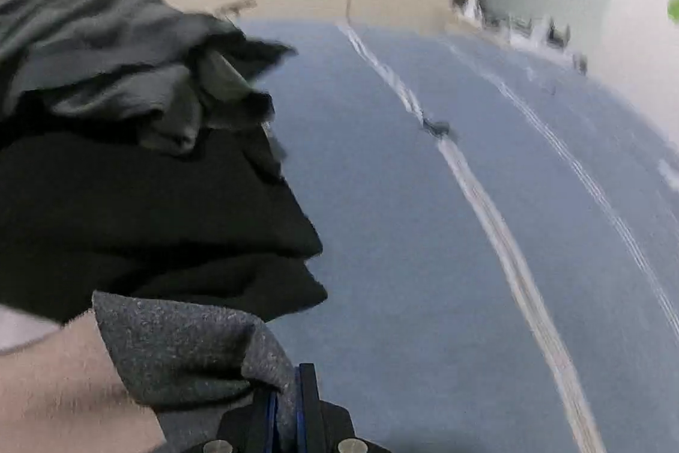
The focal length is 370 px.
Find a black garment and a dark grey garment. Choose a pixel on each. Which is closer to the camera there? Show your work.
Black garment: at (39, 218), depth ≈ 15.5 cm
Dark grey garment: at (176, 354), depth ≈ 11.4 cm
Comparison: 11.4 < 15.5
Closer to the camera: dark grey garment
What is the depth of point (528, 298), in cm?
18.9
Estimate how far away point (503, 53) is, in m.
0.547
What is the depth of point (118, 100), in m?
0.170
